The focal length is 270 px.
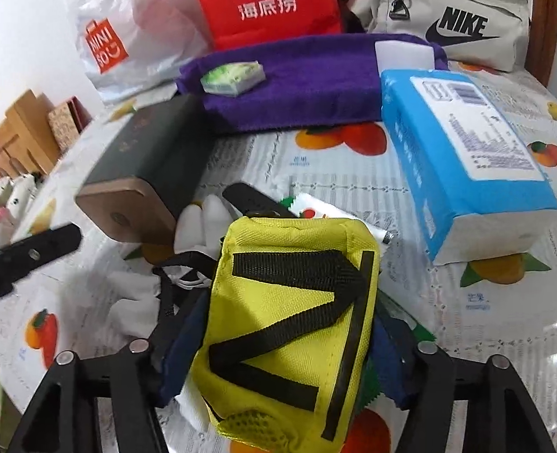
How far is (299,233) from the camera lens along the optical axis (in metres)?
0.11

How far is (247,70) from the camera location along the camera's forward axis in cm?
29.2

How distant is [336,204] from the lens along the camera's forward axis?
19.1 cm

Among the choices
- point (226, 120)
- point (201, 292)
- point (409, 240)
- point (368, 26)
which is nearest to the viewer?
point (201, 292)

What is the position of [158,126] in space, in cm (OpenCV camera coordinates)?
(-9.5, -7.9, 18.8)

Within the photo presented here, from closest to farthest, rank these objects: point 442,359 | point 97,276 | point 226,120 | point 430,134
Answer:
point 442,359
point 430,134
point 97,276
point 226,120

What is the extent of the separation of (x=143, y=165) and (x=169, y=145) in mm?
29

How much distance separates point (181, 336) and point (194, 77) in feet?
1.19

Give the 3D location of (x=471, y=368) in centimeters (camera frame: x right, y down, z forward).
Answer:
(6.2, 4.6, 6.2)

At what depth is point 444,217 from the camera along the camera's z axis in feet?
0.38

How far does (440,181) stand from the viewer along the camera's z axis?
11.9cm

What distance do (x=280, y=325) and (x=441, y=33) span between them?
1.503 ft

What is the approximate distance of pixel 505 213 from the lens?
99 millimetres

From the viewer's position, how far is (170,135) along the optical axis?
18.3 cm

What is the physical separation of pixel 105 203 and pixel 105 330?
0.09 metres

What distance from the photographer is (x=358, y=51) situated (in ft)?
1.09

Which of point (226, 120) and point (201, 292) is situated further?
point (226, 120)

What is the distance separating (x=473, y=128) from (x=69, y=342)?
0.33 meters

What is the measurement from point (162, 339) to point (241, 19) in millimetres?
471

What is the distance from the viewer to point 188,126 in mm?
203

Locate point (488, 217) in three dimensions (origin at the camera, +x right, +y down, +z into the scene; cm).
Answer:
(10.3, -0.4, 10.3)

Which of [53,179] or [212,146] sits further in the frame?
[53,179]

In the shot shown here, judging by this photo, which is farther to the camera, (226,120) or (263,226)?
(226,120)
